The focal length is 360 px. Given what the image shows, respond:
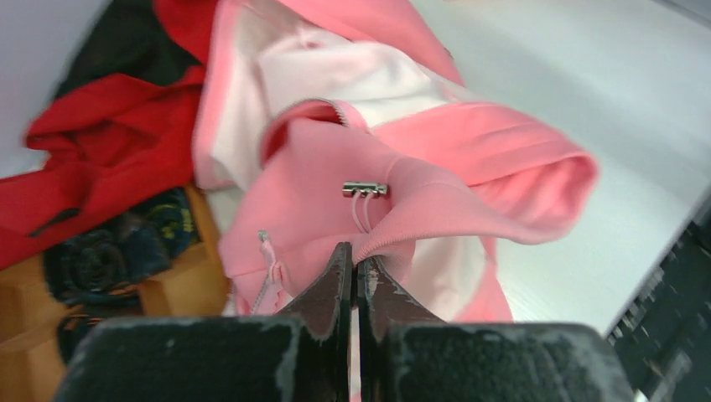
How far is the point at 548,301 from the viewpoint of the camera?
0.416 meters

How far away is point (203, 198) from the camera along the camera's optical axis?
1.473 ft

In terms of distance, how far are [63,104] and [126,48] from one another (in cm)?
11.7

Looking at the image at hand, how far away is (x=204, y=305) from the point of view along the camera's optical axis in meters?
0.424

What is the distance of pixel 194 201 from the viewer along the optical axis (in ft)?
1.401

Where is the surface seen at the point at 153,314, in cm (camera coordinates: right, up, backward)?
(-23.1, -12.4, -39.8)

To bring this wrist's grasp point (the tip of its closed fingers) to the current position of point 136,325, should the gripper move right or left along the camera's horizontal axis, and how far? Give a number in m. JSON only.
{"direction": "left", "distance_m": 0.019}

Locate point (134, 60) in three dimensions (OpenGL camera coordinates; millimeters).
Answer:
(-300, 188, -475)

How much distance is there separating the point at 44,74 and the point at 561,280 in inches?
27.95

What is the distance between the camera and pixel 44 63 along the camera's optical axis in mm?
471

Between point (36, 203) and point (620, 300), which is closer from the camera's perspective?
point (36, 203)

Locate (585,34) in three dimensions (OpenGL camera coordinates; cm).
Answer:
(34.0, 25.4, -54.3)

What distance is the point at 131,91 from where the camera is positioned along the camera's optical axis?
0.476 m

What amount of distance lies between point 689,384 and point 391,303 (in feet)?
1.563

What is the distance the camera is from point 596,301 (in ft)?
1.353

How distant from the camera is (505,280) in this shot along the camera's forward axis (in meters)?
0.424

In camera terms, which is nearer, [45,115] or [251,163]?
[251,163]

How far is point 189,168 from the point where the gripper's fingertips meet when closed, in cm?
33.5

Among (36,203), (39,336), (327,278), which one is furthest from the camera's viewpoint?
(39,336)

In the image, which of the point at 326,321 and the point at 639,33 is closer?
the point at 326,321

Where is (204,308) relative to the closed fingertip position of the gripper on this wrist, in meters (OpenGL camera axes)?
(-0.182, -0.106, -0.274)

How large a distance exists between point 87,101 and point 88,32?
0.307 ft

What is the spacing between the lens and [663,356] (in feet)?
1.272

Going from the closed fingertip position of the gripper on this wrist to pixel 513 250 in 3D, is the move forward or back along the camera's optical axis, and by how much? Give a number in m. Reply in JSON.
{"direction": "forward", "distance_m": 0.286}

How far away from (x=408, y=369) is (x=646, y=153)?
1.903 ft

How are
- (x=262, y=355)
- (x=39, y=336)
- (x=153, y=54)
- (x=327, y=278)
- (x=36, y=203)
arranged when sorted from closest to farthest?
(x=262, y=355), (x=327, y=278), (x=36, y=203), (x=39, y=336), (x=153, y=54)

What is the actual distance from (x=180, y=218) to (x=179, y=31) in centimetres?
23.4
